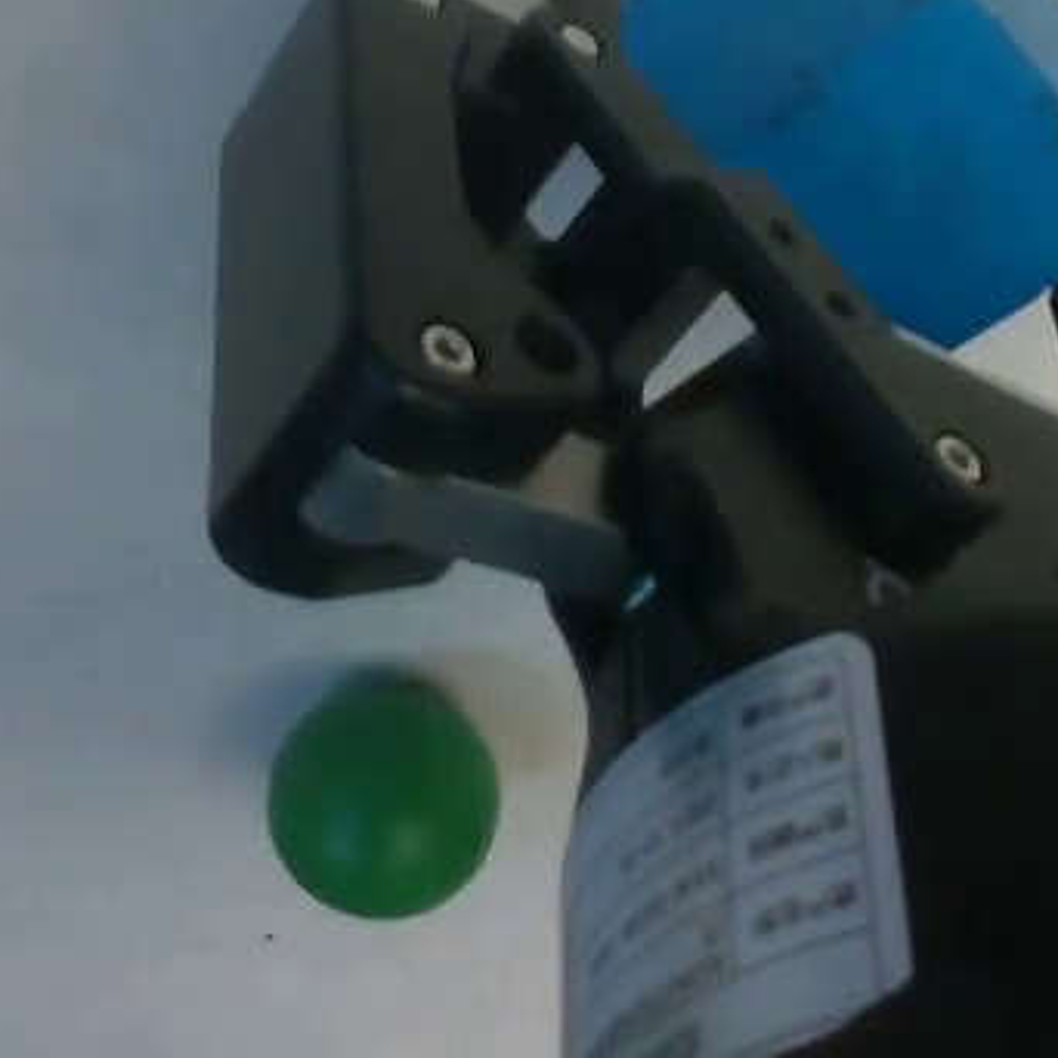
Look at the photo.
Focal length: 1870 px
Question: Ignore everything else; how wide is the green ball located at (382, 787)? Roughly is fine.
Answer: Around 4 centimeters, I'd say.

